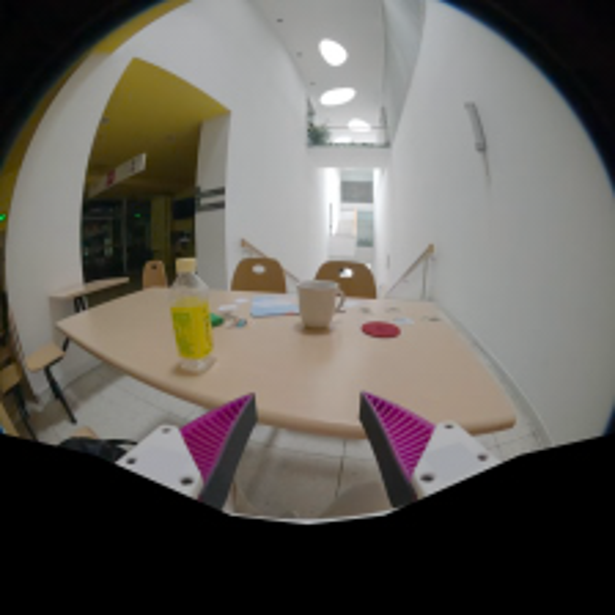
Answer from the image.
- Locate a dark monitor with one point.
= Can't see any dark monitor
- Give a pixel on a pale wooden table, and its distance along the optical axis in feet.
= [303, 380], 1.1ft
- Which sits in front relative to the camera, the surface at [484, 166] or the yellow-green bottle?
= yellow-green bottle
